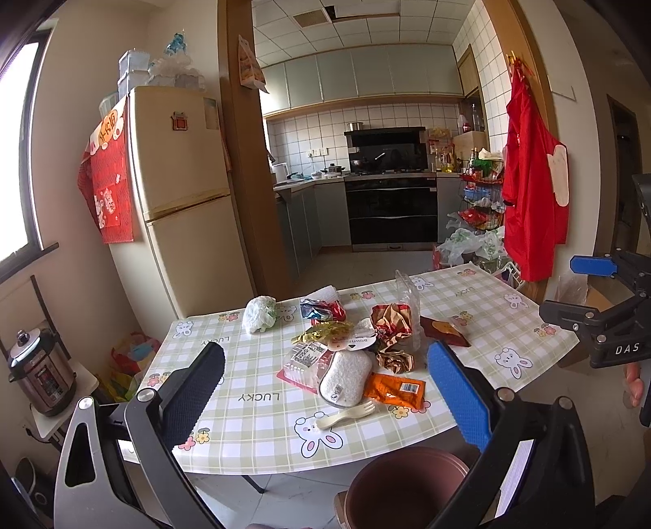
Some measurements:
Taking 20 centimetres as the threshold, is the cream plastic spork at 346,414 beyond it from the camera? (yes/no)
Yes.

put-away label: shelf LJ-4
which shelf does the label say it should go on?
shelf LJ-4

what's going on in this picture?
a robot's grippers are in front of a cloth-covered table with a pile of wrappers and packets on it, with a kitchen behind.

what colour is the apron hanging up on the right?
bright red

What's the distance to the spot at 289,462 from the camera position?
33.3 centimetres.

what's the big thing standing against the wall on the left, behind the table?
it's an old two-door fridge.

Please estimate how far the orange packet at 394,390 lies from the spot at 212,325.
60.1 centimetres.

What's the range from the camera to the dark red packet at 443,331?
51.6 centimetres.

